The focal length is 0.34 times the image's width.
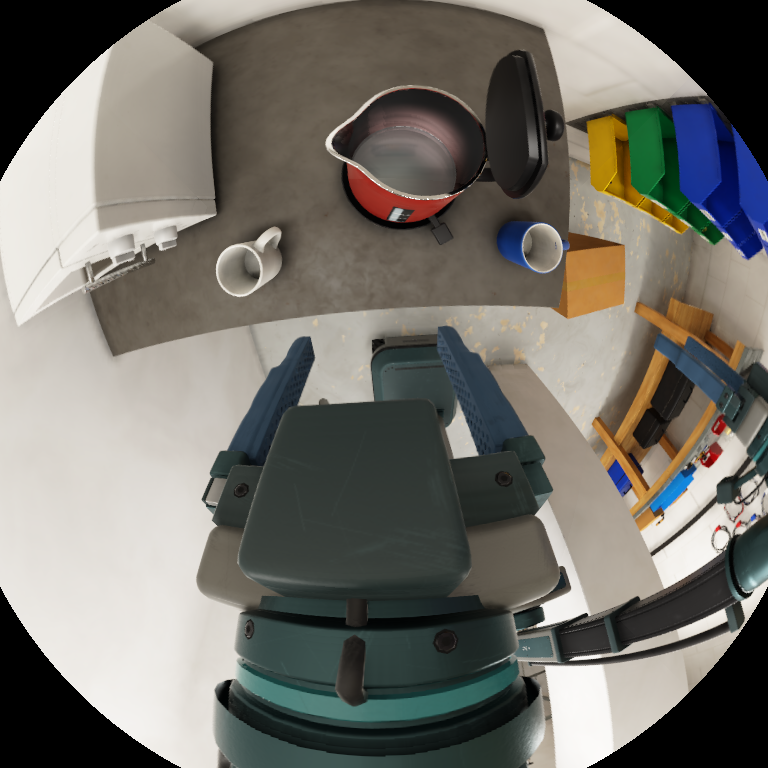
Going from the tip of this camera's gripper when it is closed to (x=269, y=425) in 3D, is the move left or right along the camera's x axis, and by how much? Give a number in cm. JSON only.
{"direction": "left", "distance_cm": 3.9}

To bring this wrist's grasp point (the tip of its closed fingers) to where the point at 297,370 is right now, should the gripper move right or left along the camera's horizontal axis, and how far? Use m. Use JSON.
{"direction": "left", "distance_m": 0.039}

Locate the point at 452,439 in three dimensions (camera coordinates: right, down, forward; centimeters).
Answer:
(53.0, 42.9, 194.9)

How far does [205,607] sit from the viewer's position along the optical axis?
597mm

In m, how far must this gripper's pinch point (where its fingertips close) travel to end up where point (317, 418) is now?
0.123

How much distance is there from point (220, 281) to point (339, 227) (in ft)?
0.675

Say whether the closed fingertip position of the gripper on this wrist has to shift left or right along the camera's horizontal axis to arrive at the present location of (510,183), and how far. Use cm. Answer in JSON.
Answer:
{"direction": "right", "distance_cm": 8.8}

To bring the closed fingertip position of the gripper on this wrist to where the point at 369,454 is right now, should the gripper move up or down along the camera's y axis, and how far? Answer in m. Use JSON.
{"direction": "down", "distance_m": 0.038}

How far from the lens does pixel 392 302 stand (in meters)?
0.447

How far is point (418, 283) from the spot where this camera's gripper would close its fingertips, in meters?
0.307

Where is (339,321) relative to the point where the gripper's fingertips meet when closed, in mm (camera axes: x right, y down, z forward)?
(-238, -316, 1227)

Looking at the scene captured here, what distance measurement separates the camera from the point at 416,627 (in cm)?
2.5

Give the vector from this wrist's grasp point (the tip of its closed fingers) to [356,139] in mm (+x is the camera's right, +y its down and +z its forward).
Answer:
(-25, -251, 38)

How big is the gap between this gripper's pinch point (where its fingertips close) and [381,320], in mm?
1273

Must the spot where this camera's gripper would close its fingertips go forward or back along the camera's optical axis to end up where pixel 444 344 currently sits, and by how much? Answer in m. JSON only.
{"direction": "back", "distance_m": 0.020}

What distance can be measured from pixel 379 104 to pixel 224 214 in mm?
336

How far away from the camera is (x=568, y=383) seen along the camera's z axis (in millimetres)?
1682

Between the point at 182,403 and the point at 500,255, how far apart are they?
1.102 m

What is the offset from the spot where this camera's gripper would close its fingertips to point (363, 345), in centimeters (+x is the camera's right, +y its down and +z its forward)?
(-11.1, -19.3, 131.6)

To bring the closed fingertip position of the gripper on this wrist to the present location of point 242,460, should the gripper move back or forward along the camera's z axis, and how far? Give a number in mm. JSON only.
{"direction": "back", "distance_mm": 90}
